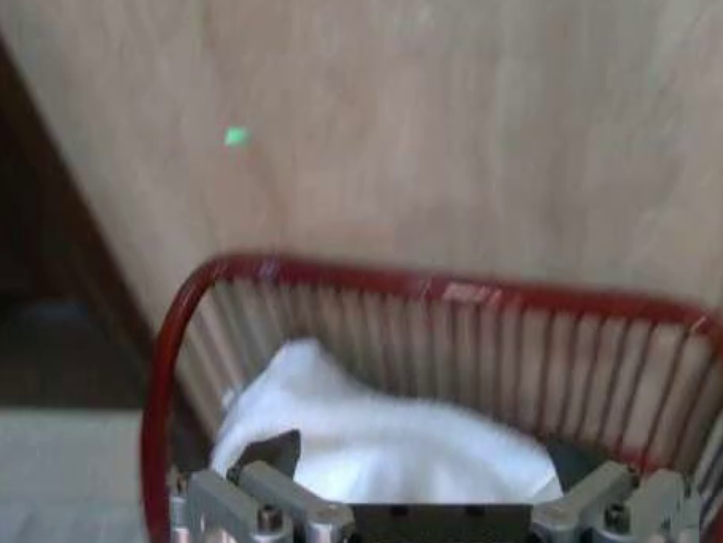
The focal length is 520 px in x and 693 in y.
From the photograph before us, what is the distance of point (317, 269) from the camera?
1.287ft

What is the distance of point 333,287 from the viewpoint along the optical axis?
38.7 centimetres

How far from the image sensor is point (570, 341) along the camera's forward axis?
359mm

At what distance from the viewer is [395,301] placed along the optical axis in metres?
0.381

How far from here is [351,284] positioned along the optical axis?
0.382 metres

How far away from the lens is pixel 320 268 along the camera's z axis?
392 mm

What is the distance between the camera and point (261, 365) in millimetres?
471
